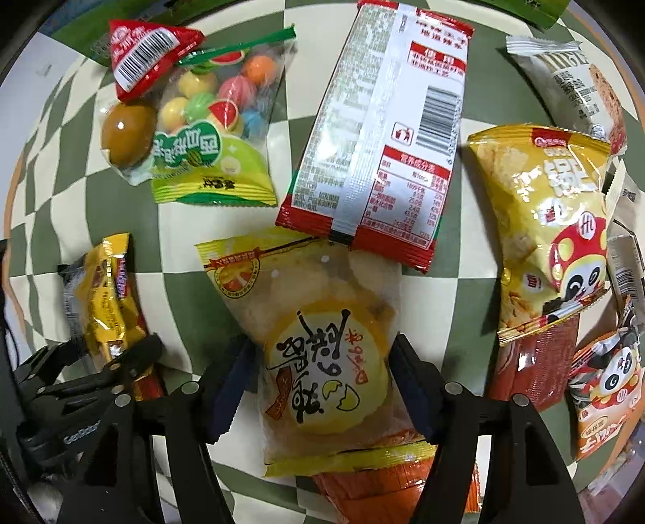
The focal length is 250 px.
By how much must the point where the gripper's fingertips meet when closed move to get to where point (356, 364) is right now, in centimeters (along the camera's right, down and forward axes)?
(1.3, -0.2, -3.9)

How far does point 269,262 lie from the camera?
9.8 centimetres

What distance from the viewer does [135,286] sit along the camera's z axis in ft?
0.39

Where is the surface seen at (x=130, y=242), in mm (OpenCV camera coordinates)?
(-111, -18, 114)

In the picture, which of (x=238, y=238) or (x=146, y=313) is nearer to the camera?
(x=238, y=238)

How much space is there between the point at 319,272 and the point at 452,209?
5.8cm

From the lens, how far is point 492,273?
8.7 centimetres

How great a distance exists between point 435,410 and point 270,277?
0.254 feet

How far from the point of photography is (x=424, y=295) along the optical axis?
0.09 meters

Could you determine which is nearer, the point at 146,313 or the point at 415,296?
the point at 415,296

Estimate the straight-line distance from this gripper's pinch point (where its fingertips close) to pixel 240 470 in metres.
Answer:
0.12

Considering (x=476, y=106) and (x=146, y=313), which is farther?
(x=146, y=313)

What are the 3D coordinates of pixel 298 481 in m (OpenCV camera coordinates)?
(-0.014, 0.138, 0.121)

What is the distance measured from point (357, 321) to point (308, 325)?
0.02 m

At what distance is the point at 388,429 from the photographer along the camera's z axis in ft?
0.30

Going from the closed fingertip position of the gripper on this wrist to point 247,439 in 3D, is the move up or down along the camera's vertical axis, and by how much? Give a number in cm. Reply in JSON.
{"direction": "down", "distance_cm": 6.7}

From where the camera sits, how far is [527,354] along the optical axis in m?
0.08

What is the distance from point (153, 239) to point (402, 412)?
147 millimetres

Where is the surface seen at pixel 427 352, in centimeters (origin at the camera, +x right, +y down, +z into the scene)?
(4.7, 3.5, 9.9)

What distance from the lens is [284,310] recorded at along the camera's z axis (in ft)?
0.32

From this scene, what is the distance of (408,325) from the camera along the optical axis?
9.8 centimetres

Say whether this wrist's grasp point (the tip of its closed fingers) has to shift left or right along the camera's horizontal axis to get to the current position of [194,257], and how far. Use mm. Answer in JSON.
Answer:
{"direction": "left", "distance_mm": 59}

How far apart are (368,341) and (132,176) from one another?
14.6 cm

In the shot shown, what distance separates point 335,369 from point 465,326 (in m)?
0.06

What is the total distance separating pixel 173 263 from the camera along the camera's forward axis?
0.358 feet
